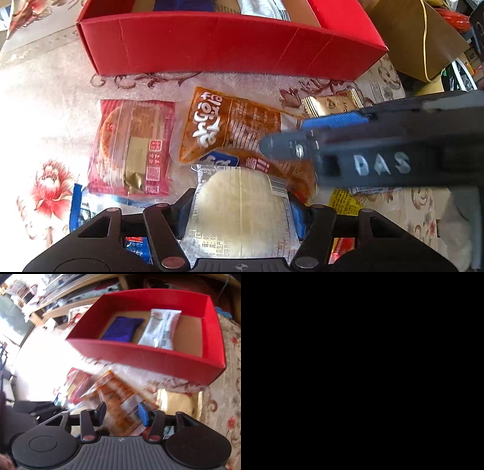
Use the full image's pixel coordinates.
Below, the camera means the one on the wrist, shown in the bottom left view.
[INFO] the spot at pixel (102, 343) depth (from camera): 159 millimetres
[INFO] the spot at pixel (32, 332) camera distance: 1647 millimetres
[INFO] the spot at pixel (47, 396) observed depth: 252 millimetres
